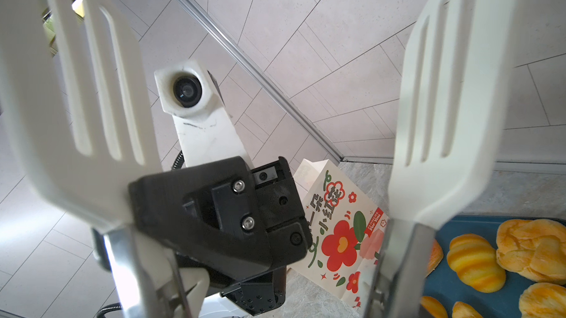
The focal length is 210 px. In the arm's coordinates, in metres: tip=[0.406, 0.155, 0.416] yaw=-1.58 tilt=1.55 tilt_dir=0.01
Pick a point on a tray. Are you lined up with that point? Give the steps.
Tray: pixel (496, 305)
Spot straight below the gripper: (285, 298)
Error right in the image ≈ 0.069 m
Error up in the image ≈ 0.134 m (measured in the arm's xy plane; from this camera angle, the point appears below the landing spot)
Image right, in the arm's axes = (cos(yaw), sin(yaw)) = (cos(-1.58), sin(-1.58)) = (-0.009, -1.000)
Image up, in the arm's axes = (-sin(yaw), cos(yaw)) = (1.000, -0.009)
Move = error right × image right + error up × image up = 0.069 × (-0.009, -1.000) + 0.134 × (1.000, -0.009) = (0.133, -0.070) m
Goal = tip + move = (0.406, 0.155) + (0.133, -0.070) = (0.539, 0.085) m
Distance to move = √(0.133² + (-0.070)²) = 0.150 m
Lined up (within 0.02 m)? 0.150 ≥ 0.02, so no
